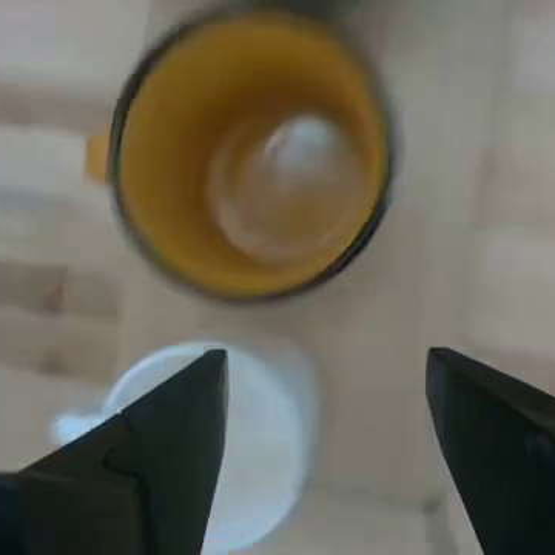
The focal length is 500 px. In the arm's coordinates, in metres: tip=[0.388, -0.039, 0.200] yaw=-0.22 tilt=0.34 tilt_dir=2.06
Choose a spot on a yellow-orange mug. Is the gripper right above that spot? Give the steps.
Yellow-orange mug: at (253, 154)
Where the gripper would land: (369, 281)
Error right in the image ≈ -0.068 m
Error up in the image ≈ 0.072 m
Image right, in the arm's axes = (cos(yaw), sin(yaw)) = (cos(-0.22), sin(-0.22)) = (0.976, -0.218)
Image up, in the arm's axes = (-sin(yaw), cos(yaw)) = (0.218, 0.976)
Move = error right * image right + error up * image up = -0.068 * (0.976, -0.218) + 0.072 * (0.218, 0.976) = (-0.051, 0.085) m
New position = tip + move = (0.388, -0.039) + (-0.051, 0.085) = (0.337, 0.046) m
Distance to move = sqrt((-0.051)^2 + 0.085^2) = 0.099 m
Lined up (within 0.02 m)? 0.099 >= 0.02, so no
